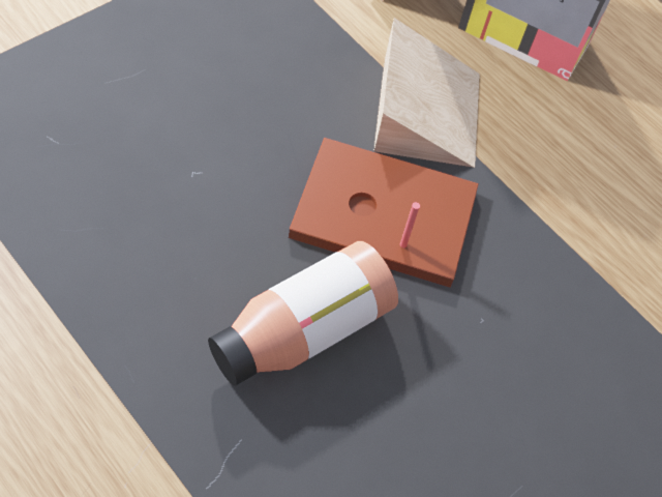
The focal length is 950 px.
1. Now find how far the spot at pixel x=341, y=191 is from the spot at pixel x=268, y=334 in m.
0.13
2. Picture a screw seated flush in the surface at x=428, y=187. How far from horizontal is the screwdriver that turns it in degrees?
90
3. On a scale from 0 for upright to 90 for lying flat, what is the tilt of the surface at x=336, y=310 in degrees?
53
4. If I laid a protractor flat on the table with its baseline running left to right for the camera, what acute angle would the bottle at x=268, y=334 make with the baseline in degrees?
35
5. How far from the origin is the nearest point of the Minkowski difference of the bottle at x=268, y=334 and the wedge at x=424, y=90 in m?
0.09
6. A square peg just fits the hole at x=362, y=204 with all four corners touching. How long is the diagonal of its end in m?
0.02
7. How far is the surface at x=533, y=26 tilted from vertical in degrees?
0
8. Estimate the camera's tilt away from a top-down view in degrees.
31
